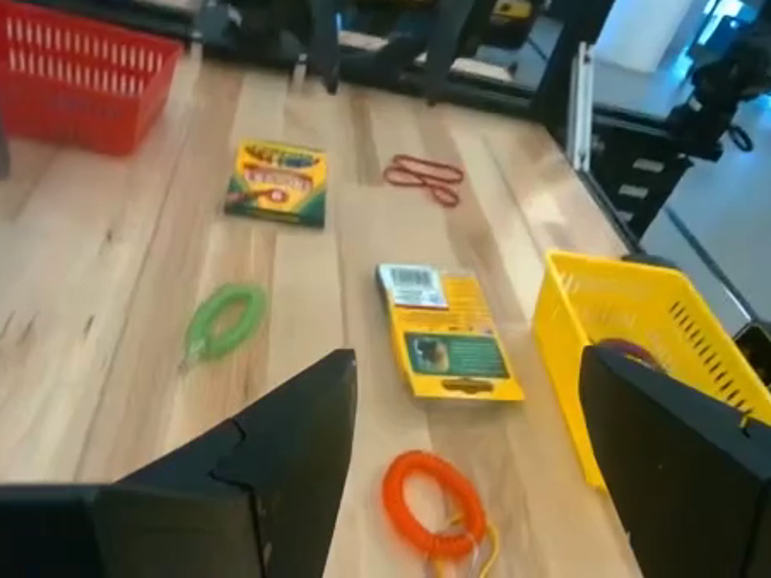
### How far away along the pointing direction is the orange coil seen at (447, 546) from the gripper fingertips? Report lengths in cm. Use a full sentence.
In the gripper's forward direction, the gap from the tips to the orange coil seen at (447, 546) measures 9.5cm.

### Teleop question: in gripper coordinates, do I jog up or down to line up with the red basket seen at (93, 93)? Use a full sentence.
For pointing at the red basket seen at (93, 93), the required vertical shift in gripper coordinates is up.

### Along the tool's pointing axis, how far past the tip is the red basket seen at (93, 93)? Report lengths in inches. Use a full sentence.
Ignoring sideways offset, the red basket seen at (93, 93) is ahead of the fingertips along the gripper's axis by 11.7in.

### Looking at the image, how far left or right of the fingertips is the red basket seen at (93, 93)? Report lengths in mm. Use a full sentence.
The off-center distance of the red basket seen at (93, 93) from the gripper centerline is 238mm to the left.

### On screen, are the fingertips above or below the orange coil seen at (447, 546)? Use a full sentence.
In the image, the fingertips are above the orange coil seen at (447, 546).

